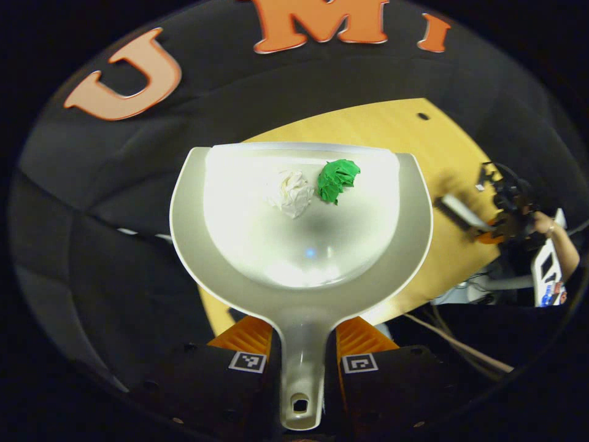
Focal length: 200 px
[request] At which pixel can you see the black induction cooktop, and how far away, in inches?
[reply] I can't tell, because I don't see any black induction cooktop.
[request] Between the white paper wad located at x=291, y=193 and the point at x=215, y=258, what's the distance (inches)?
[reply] My estimate is 3.3 inches.
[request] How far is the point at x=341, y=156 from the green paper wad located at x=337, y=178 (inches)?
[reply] My estimate is 1.0 inches.
